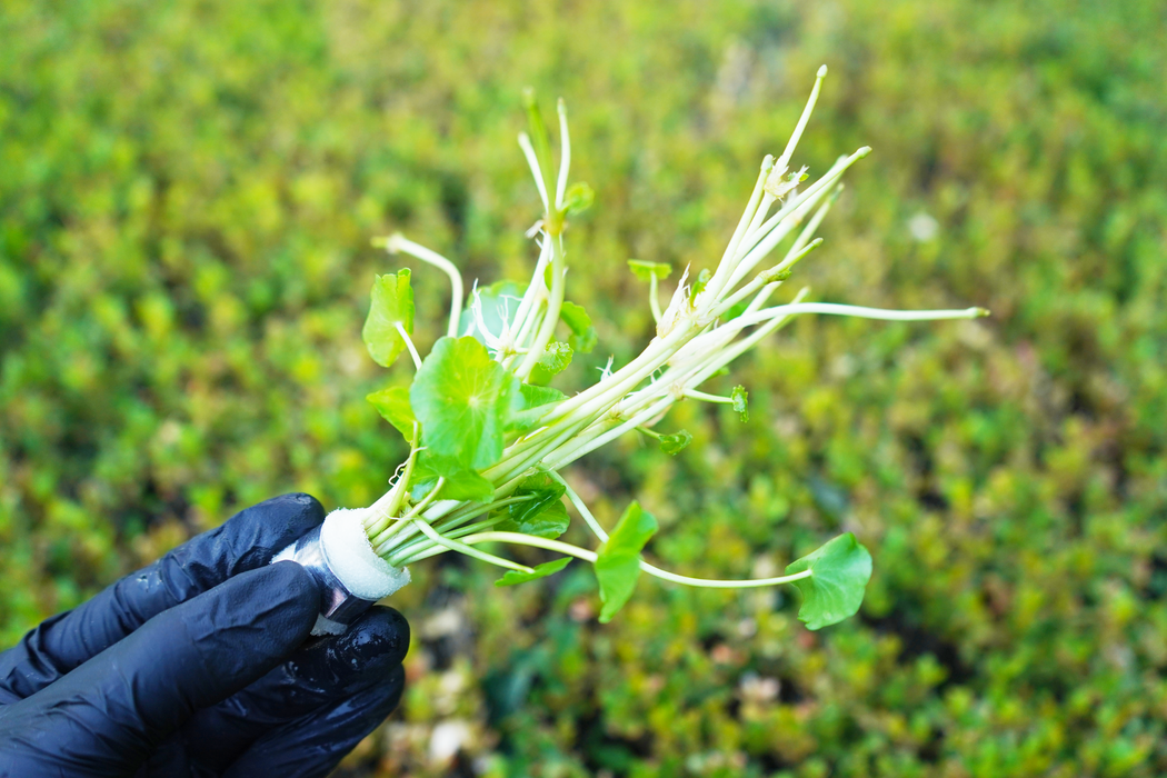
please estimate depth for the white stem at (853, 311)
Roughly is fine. 22 centimetres.
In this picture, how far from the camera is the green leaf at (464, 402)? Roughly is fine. 22 centimetres.
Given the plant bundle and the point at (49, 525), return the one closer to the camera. The plant bundle.
